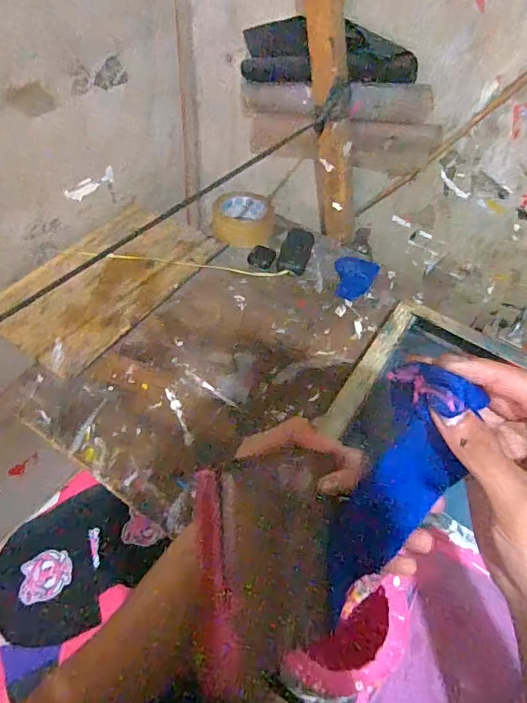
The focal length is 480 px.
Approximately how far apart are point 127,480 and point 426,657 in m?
0.373

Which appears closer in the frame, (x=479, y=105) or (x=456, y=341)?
(x=479, y=105)

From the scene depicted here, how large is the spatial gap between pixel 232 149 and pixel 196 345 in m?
0.444

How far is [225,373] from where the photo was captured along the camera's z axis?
0.691m

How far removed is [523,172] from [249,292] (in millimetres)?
443

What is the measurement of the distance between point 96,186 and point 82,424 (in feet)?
1.478

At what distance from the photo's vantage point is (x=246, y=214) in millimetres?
874

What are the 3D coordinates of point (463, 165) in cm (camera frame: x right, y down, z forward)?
(30.2, -28.0, 68.7)

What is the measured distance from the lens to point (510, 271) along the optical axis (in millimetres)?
752

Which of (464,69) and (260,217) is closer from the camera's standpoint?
(464,69)

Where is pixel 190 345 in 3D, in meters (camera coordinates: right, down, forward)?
(-0.107, -0.011, 0.722)

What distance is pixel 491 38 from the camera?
0.567 metres

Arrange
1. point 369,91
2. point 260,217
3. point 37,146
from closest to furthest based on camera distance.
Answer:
point 369,91 < point 37,146 < point 260,217

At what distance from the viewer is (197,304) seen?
76.9 cm

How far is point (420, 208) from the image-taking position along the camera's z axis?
2.532 feet

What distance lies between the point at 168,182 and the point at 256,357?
1.543 ft

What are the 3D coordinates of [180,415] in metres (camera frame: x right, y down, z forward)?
(-0.109, 0.083, 0.648)

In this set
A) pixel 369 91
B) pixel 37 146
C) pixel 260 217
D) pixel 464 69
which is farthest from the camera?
pixel 260 217

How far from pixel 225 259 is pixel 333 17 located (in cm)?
39.6

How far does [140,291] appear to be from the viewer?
782 millimetres

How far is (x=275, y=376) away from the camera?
686 millimetres

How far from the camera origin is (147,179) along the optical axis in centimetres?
92.1
